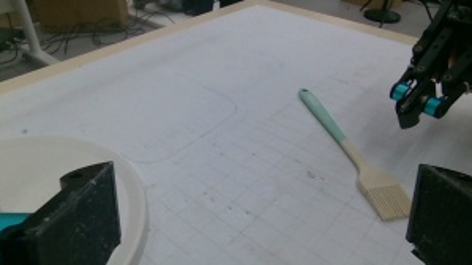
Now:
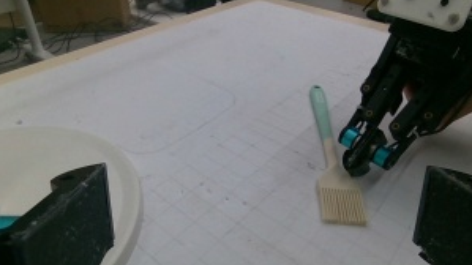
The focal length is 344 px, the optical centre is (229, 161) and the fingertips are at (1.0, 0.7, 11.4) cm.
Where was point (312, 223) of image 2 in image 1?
[313, 232]
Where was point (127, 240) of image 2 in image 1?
[134, 250]
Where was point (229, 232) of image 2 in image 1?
[233, 242]
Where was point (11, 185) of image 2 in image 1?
[20, 194]
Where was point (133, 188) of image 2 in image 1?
[138, 198]
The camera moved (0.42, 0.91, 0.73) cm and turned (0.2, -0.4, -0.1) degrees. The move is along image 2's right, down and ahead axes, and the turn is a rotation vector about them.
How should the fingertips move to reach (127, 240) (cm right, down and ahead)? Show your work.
In image 1: (134, 250)
Lens distortion: small
With the camera's turn undone = (134, 250) rotated by (-0.2, 0.4, 0.1) degrees = (136, 251)
Disparity in y = 251 - 240 = 11 px
Pixels from centre = 251 - 161 = 90 px
Depth = (focal length * move down - pixels from centre * move ahead) / disparity = (344 * 0.91 - 90 * 0.73) / 11 = (313.04 - 65.7) / 11 = 247.34 / 11 = 22.5 cm
Right of the camera = (x - centre x) * depth / focal length = (127 - 229) * 22.5 / 344 = -6.7 cm
Down from the camera = (y - centre y) * depth / focal length = (240 - 161) * 22.5 / 344 = 5.2 cm
Offset = (right, down, depth) - fingertips = (-6.7, 5.2, 22.5) - (1.0, 0.7, 11.4) = (-7.7, 4.5, 11.1) cm
Is that point where the fingertips would close? no
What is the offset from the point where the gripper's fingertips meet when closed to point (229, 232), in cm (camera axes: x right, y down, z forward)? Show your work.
In image 1: (233, 242)
Lens distortion: small
With the camera's turn undone = (233, 242) rotated by (-0.2, 0.4, 0.1) degrees = (235, 243)
Disparity in y = 243 - 232 = 11 px
Pixels from centre = 243 - 161 = 82 px
Depth = (focal length * move down - pixels from centre * move ahead) / disparity = (344 * 0.91 - 82 * 0.73) / 11 = (313.04 - 59.86) / 11 = 253.18 / 11 = 23.0 cm
Right of the camera = (x - centre x) * depth / focal length = (229 - 229) * 23.0 / 344 = 0.0 cm
Down from the camera = (y - centre y) * depth / focal length = (232 - 161) * 23.0 / 344 = 4.7 cm
Offset = (right, down, depth) - fingertips = (0.0, 4.7, 23.0) - (1.0, 0.7, 11.4) = (-1.0, 4.0, 11.6) cm
Is that point where the fingertips would close? no
